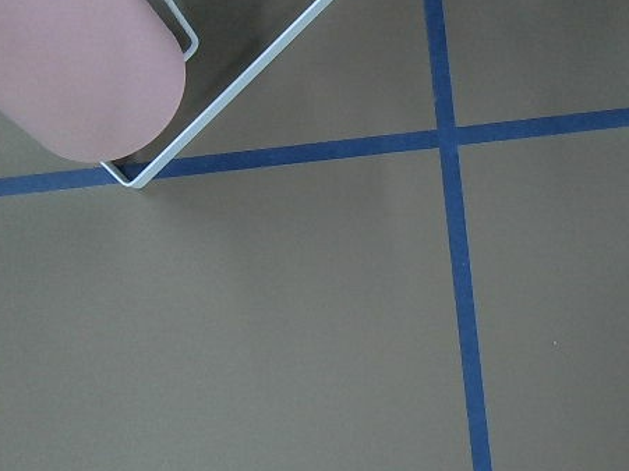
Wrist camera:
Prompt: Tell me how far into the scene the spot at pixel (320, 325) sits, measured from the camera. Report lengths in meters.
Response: Approx. 0.346 meters

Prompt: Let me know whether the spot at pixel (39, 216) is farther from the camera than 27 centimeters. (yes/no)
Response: Yes

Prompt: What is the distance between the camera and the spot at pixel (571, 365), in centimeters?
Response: Approx. 33.1 centimeters

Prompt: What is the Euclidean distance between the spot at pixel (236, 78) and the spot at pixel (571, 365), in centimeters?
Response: Approx. 23.4 centimeters

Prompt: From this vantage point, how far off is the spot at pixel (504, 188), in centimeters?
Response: Approx. 33.8 centimeters

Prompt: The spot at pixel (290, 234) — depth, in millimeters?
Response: Approx. 350 millimeters

